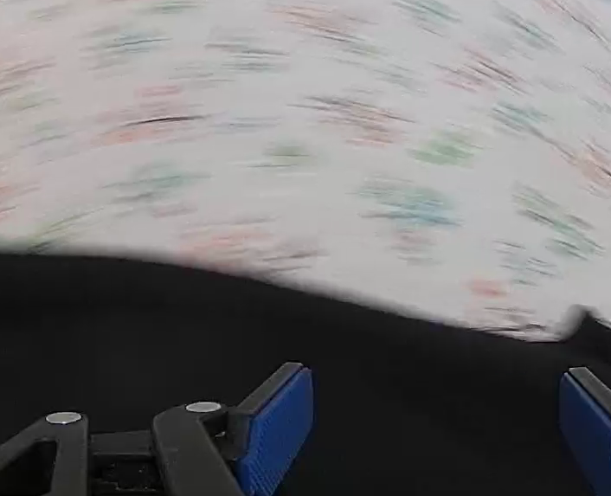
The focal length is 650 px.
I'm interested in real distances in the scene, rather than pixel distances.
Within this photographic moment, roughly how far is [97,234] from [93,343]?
0.085m

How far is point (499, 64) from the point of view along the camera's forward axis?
39.8 cm

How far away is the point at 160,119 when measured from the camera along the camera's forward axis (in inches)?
13.35

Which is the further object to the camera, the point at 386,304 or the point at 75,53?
the point at 75,53

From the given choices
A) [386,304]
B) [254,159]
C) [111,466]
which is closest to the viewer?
[111,466]

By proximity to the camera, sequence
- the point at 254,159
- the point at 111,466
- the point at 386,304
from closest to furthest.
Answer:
the point at 111,466, the point at 386,304, the point at 254,159

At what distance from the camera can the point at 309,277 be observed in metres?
0.283

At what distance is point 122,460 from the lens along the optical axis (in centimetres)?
9.6

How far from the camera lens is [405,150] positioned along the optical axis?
0.338 metres

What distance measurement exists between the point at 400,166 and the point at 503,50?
0.148 metres

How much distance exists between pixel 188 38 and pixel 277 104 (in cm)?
8.4

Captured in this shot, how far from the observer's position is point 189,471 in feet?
0.282

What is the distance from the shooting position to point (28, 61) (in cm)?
36.2

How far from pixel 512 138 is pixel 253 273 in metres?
0.171

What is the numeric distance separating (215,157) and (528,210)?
0.530 ft

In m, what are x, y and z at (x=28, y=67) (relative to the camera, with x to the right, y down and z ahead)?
(-0.172, -0.105, 0.358)

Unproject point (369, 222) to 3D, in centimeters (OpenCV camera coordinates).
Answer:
(3.0, -1.2, 30.5)

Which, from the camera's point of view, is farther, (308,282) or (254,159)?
(254,159)

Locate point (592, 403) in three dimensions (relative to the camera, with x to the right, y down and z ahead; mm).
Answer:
(53, 30, 111)

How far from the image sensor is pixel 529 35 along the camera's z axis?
42.8 cm

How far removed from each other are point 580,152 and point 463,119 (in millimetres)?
72

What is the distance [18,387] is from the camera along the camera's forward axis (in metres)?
0.204
